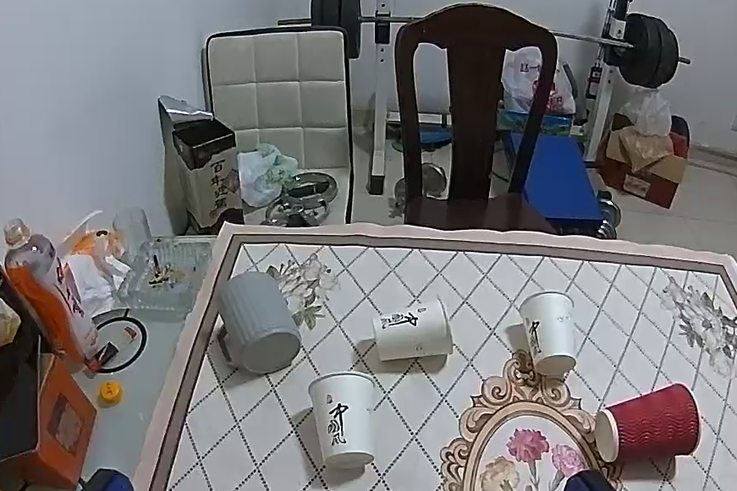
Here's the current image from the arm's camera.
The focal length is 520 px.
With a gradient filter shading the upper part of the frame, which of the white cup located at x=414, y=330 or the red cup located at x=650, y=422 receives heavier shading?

the white cup

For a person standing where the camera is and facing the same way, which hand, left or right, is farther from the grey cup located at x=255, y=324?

right

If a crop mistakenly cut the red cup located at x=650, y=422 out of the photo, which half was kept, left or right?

left

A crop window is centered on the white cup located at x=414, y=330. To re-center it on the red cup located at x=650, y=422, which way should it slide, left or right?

right

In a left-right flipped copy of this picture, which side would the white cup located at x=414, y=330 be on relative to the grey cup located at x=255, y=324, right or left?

left

